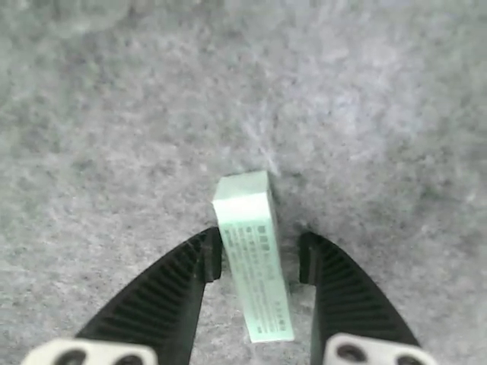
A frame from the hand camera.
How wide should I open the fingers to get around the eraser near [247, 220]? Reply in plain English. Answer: That'd be about 2 cm.
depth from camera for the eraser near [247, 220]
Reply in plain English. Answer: 12 cm or so.
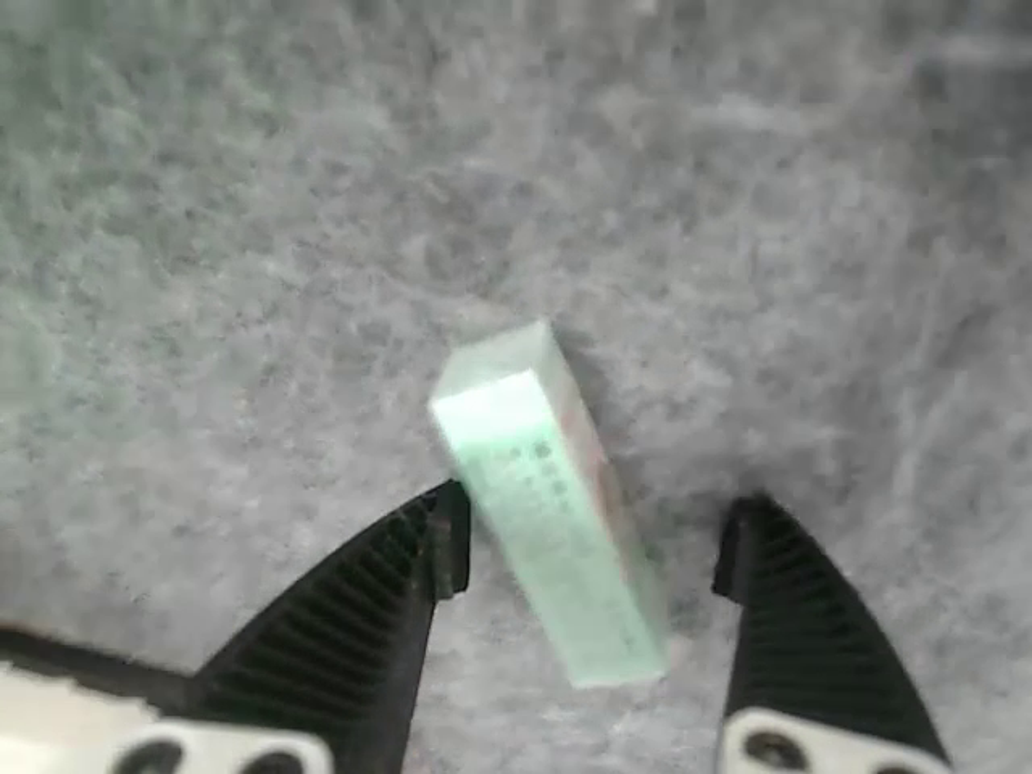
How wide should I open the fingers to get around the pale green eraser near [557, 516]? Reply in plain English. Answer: That'd be about 2 cm.
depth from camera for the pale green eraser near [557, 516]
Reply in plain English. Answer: 11 cm or so.
